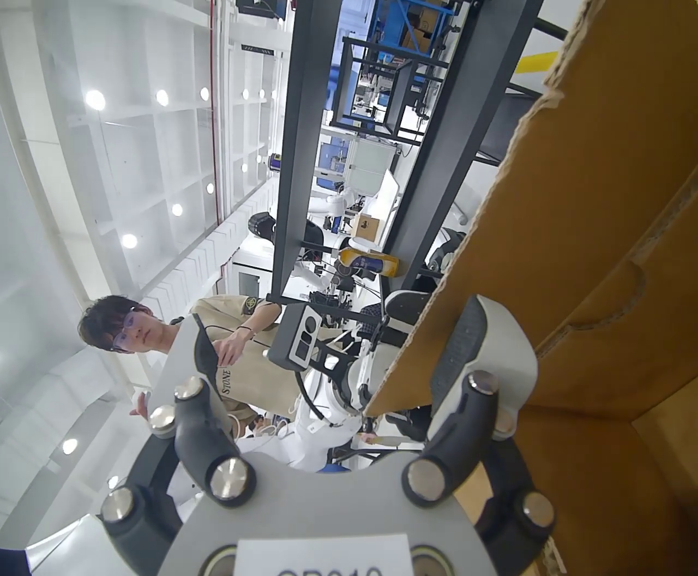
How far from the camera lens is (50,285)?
293.1cm

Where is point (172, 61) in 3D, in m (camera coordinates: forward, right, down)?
(3.390, -2.330, -3.172)

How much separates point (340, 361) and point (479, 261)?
0.231m

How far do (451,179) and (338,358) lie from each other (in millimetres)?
427

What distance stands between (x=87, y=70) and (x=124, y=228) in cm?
183.5

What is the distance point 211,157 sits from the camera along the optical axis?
4670 millimetres

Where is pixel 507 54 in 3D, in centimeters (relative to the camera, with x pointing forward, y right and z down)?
(39.1, 27.6, -38.4)

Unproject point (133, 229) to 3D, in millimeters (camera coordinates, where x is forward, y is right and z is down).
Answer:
(3630, -2915, -830)

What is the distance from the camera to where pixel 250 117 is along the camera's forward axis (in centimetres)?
493.8

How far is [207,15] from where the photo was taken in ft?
11.080

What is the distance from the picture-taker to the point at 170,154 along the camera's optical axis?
3.845 m

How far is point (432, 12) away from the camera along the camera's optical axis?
2.025 m

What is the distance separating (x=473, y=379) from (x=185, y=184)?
17.218 ft

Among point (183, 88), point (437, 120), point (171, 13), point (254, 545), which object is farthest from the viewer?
point (183, 88)

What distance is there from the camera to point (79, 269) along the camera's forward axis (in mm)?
3073

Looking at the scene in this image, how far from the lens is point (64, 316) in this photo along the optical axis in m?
3.186

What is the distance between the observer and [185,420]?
0.223 ft

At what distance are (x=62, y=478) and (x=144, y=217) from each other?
3439mm

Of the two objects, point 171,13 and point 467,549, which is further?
point 171,13

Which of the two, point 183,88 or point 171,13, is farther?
point 183,88

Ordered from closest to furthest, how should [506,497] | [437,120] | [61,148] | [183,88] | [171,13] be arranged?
[506,497] → [437,120] → [61,148] → [171,13] → [183,88]

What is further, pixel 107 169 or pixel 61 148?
pixel 107 169

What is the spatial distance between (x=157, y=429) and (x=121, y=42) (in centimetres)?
456.9
